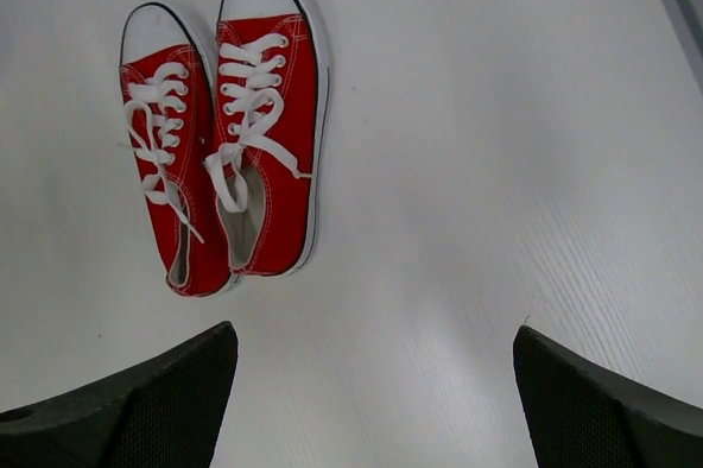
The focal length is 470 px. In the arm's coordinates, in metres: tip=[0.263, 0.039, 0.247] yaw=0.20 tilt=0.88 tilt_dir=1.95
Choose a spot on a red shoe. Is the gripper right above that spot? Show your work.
Red shoe: pixel (263, 165)
Where the gripper would land: (438, 299)
Error right in the picture ≈ -0.123 m
Error up in the picture ≈ 0.101 m
Picture right, in the arm's axes = (cos(yaw), sin(yaw)) = (cos(0.20), sin(0.20)) = (0.980, 0.199)
Picture up, in the arm's axes = (-sin(yaw), cos(yaw)) = (-0.199, 0.980)
Move = error right × picture right + error up × picture up = -0.123 × (0.980, 0.199) + 0.101 × (-0.199, 0.980) = (-0.141, 0.075) m
Target = tip + move = (0.263, 0.039) + (-0.141, 0.075) = (0.122, 0.114) m
Length of the move = √((-0.141)² + 0.075²) = 0.160 m
Lined up (within 0.02 m)? 0.160 ≥ 0.02, so no
